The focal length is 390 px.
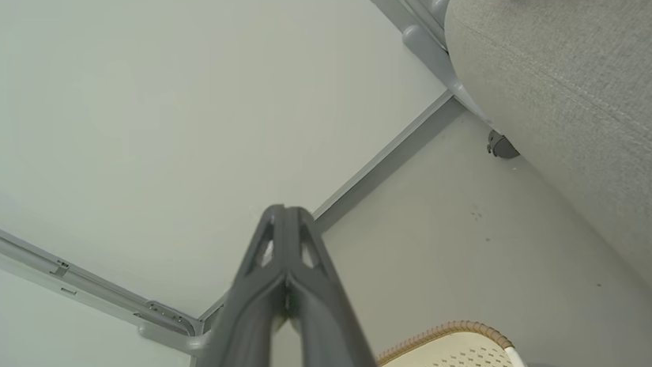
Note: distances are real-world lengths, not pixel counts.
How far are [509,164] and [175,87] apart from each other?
640 millimetres

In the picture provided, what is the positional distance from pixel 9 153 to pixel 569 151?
0.992m

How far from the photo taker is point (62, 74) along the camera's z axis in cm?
70.0

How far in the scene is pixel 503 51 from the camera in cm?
36.8

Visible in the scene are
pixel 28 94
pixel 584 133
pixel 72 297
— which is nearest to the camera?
pixel 584 133

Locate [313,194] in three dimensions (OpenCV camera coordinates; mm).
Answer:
(-33, 29, 943)

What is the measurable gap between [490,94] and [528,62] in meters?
0.083

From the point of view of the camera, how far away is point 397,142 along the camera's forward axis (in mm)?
891

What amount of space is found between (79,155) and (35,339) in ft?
1.348

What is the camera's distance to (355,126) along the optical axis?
859 millimetres

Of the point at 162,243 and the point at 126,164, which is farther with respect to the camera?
the point at 162,243

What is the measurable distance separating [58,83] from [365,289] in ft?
2.453

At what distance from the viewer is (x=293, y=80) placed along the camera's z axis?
0.783 m

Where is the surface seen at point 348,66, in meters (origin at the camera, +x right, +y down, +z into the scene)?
(0.042, -0.233, 0.784)

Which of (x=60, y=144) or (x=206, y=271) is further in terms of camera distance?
(x=206, y=271)

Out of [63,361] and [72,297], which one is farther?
[72,297]

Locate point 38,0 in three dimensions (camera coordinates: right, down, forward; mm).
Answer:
(-516, -332, 625)

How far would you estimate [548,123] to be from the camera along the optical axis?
31.9 centimetres

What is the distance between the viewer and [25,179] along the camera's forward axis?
80.4 cm

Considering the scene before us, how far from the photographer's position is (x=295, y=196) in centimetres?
93.1

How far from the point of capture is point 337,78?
2.609 ft

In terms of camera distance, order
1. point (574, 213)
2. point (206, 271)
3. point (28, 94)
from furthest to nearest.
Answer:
point (206, 271) > point (28, 94) > point (574, 213)

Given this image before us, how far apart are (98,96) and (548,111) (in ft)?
2.522
